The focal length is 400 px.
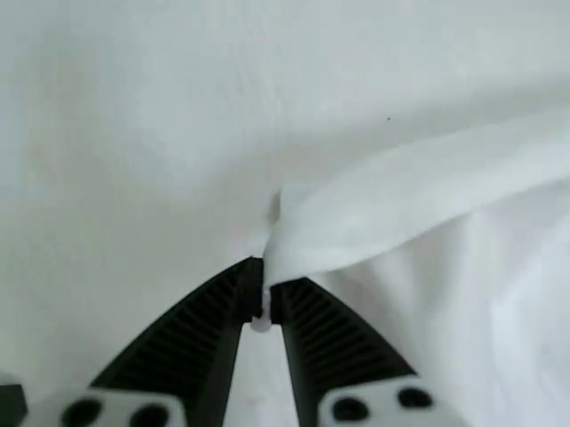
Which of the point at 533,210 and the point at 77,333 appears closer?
the point at 533,210

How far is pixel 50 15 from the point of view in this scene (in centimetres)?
19.5

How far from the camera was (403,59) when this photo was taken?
16.5 cm

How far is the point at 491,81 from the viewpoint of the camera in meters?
0.158

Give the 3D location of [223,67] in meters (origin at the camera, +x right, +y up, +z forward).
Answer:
(-0.028, 0.065, 0.179)

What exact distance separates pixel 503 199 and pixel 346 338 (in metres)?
0.097

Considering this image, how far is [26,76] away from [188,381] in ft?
0.614

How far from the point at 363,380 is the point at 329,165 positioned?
103mm

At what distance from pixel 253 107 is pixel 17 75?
0.123 meters

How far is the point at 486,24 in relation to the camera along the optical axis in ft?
0.520

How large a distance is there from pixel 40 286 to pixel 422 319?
17.7 centimetres

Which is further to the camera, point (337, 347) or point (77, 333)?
point (77, 333)

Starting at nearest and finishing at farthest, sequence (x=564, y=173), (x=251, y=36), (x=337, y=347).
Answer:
(x=337, y=347) < (x=564, y=173) < (x=251, y=36)

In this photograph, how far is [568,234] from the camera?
15.5 centimetres

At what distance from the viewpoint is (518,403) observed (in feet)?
0.517

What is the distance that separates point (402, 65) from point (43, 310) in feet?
0.655

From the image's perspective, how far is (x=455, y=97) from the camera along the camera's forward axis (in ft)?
0.528

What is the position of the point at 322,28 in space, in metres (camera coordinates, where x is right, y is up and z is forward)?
(0.016, 0.078, 0.171)

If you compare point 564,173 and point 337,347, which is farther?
point 564,173

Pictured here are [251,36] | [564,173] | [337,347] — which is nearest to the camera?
[337,347]

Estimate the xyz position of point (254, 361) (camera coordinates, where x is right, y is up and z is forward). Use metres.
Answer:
(-0.014, -0.065, 0.177)

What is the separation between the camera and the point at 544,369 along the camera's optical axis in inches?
6.15

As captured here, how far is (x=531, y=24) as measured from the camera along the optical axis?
6.12 inches
